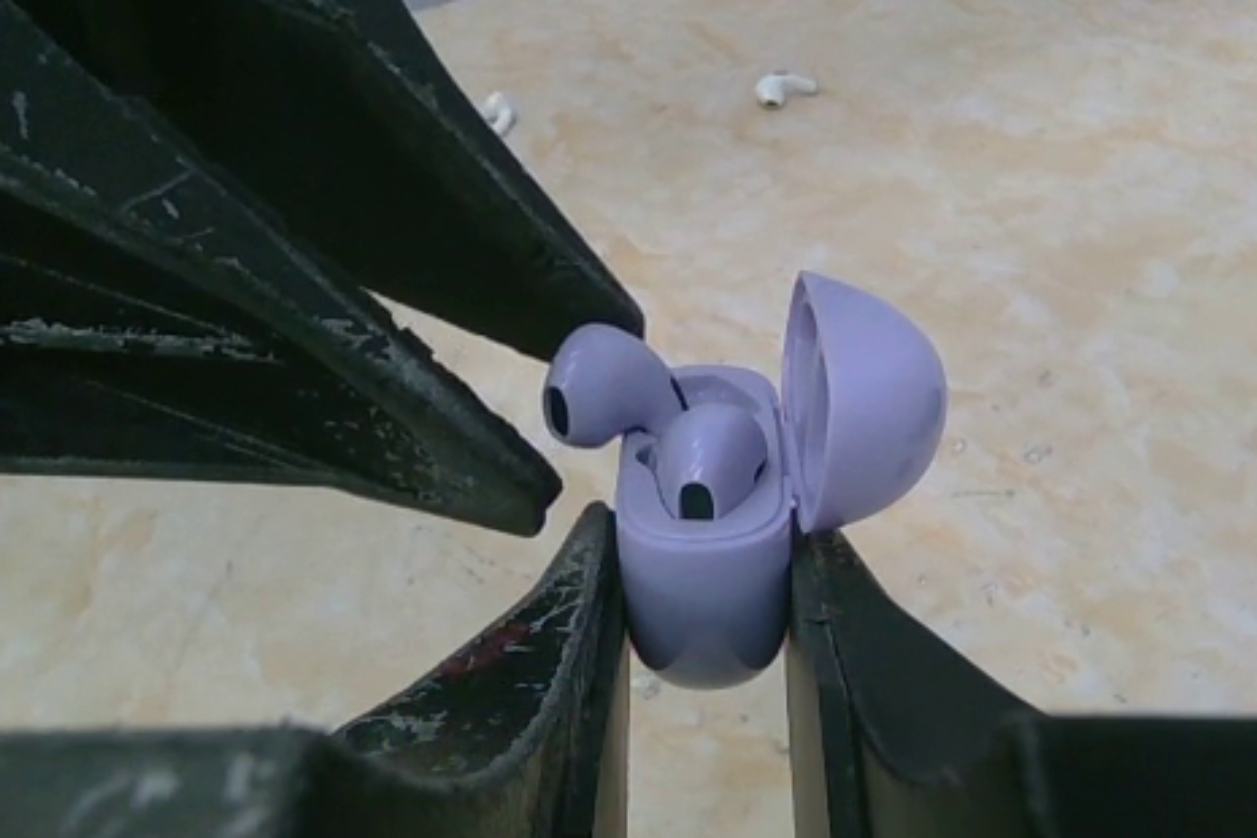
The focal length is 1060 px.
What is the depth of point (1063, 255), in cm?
42.4
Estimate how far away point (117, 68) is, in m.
0.13
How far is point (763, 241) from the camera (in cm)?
44.4
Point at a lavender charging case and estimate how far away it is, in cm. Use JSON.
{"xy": [855, 420], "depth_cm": 11.3}
